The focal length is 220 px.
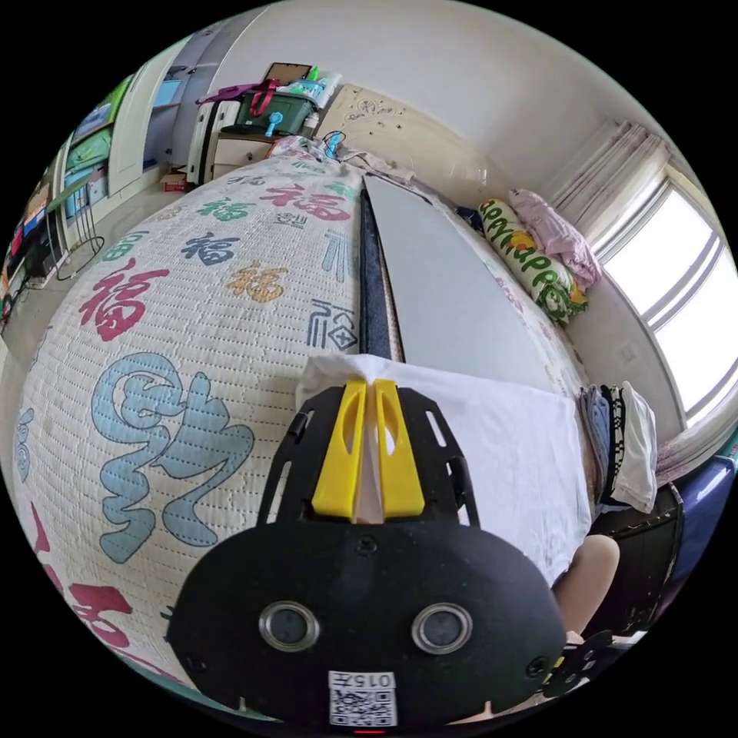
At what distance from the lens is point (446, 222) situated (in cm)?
141.0

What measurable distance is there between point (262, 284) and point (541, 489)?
2.700 feet

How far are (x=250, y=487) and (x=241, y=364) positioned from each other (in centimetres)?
18.0

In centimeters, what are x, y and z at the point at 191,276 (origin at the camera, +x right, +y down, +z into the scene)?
(-36.3, -20.4, 31.7)

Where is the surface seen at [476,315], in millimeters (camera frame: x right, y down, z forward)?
(361, -212, 673)

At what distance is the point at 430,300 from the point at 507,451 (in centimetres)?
43.6

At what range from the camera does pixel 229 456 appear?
0.780 feet

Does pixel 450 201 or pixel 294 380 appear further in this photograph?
pixel 450 201

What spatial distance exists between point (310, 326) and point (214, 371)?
184 millimetres

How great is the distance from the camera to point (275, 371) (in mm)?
319

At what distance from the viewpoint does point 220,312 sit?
0.318m

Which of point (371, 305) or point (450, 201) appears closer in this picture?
point (371, 305)

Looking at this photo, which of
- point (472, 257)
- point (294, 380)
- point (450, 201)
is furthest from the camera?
point (450, 201)

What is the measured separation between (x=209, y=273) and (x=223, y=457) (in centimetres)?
36.3

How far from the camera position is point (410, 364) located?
399 millimetres

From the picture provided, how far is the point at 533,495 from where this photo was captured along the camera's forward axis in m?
0.397

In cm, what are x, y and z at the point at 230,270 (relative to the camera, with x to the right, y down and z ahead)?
(-29.4, -22.3, 36.5)

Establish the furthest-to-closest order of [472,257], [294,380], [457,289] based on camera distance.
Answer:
[472,257] → [457,289] → [294,380]

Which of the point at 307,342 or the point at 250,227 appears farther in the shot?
the point at 250,227

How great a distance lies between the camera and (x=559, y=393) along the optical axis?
84.9cm

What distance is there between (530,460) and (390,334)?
0.479 metres

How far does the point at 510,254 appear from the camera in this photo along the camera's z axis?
1.818 metres

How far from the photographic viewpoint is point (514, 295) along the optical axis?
4.215ft
